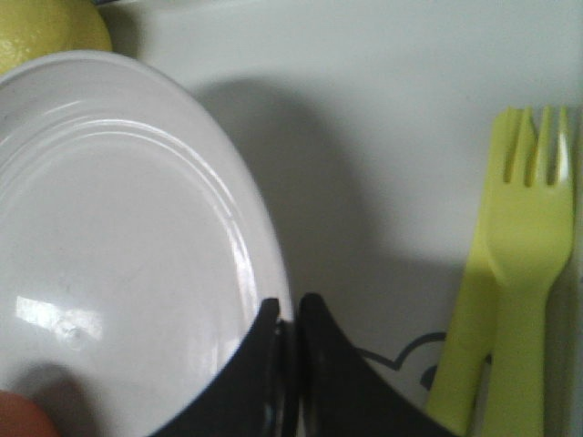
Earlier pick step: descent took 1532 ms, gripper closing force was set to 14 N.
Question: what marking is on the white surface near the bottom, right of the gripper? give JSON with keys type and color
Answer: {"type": "curved line drawing", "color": "black"}

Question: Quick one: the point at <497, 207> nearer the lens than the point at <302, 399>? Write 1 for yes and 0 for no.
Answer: 0

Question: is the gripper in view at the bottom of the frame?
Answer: Yes, it's visible.

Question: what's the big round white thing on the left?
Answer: It's a plate with a raised rim.

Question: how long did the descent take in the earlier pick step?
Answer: 1532 ms

